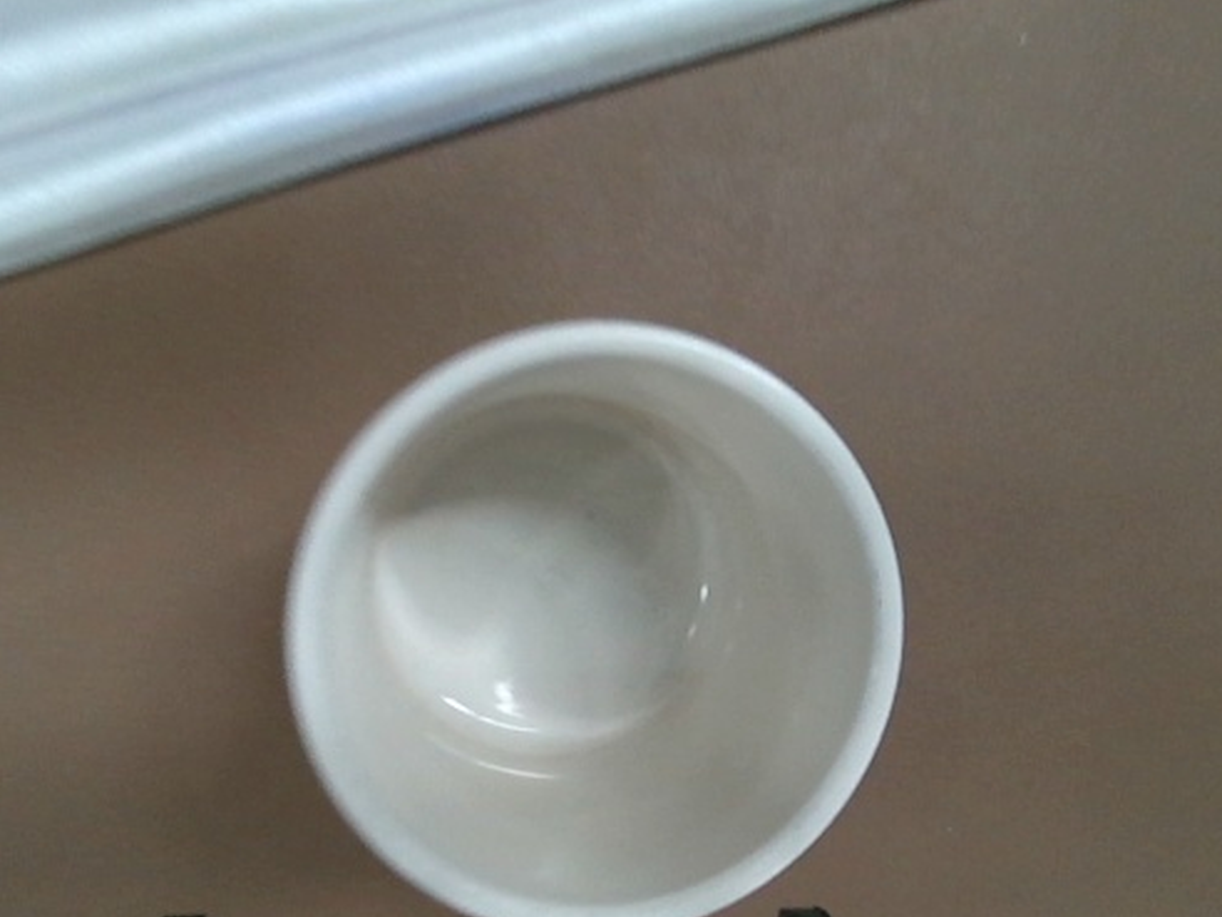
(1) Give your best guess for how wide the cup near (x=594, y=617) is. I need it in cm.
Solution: Probably around 9.8 cm.
